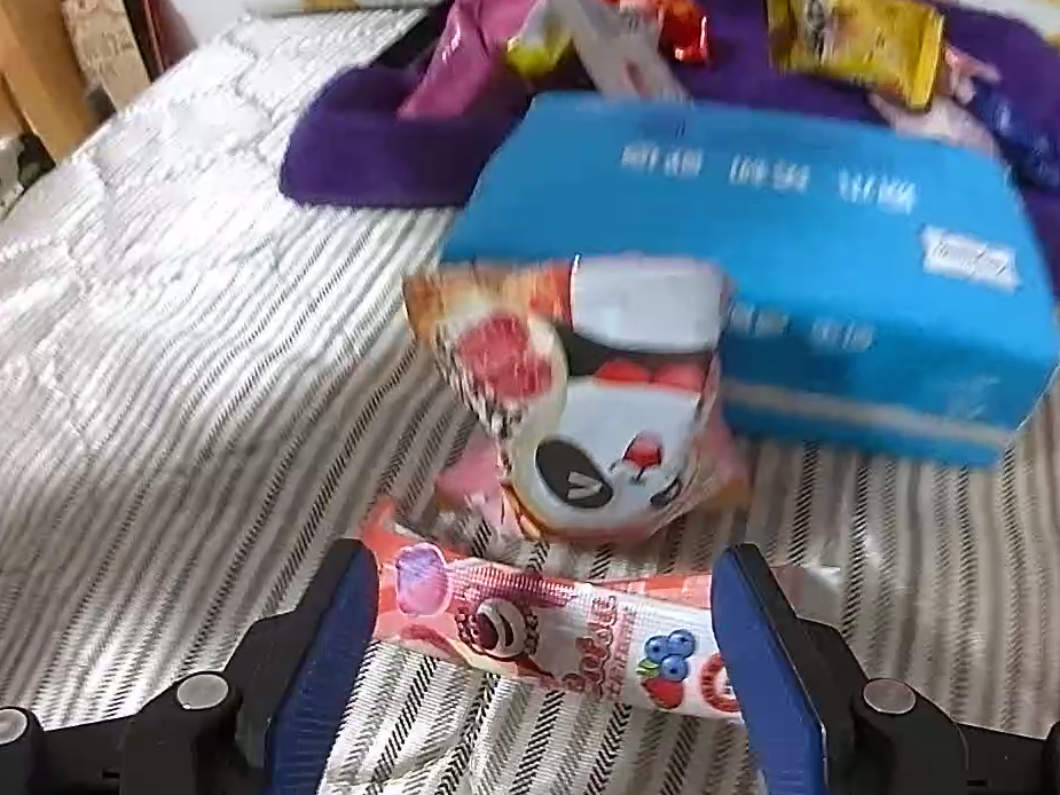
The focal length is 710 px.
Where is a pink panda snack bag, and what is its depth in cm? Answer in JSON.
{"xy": [588, 364], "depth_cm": 11.6}
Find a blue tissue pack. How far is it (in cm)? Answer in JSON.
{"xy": [894, 307], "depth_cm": 14.3}
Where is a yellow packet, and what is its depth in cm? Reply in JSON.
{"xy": [830, 28], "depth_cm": 26.6}
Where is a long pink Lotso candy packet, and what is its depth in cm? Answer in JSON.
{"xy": [633, 644], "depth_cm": 13.1}
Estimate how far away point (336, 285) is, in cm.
25.3
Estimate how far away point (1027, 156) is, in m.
0.22
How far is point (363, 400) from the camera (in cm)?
21.4
